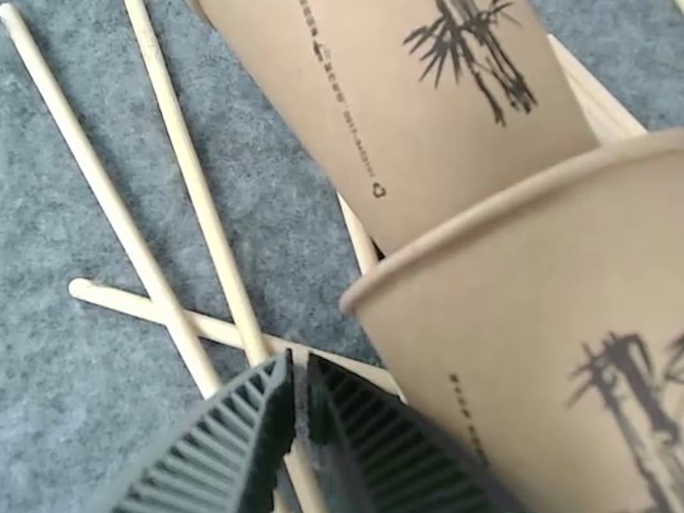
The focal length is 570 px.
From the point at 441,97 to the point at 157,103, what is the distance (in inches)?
3.77

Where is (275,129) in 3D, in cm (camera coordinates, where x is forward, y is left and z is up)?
(16.8, 1.9, 3.7)

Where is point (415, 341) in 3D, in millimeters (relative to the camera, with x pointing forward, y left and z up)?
(97, -13, -15)

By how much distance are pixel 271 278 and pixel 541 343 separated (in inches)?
3.38

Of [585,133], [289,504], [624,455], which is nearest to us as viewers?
[624,455]

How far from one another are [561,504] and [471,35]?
8.3 centimetres

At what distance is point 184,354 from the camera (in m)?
0.146

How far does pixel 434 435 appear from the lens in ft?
0.314

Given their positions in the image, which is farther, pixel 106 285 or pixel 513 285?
pixel 106 285

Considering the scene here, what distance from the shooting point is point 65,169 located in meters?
0.164

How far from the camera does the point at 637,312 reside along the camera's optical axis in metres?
0.083

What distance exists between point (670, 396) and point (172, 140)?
0.438 ft

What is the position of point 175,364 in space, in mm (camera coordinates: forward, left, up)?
(149, 43, -28)

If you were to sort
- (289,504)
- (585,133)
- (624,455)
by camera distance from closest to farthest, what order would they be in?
(624,455)
(585,133)
(289,504)

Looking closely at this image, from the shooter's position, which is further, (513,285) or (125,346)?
(125,346)

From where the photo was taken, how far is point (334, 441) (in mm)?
106

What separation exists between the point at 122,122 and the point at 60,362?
6.9cm

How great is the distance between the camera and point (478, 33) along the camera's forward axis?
0.362ft

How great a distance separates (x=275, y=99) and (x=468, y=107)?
4.9cm

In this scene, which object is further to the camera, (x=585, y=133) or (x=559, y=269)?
(x=585, y=133)

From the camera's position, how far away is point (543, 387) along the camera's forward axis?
85 millimetres

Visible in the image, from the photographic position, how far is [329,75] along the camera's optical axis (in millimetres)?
118

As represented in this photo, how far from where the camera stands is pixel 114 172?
16.4 centimetres
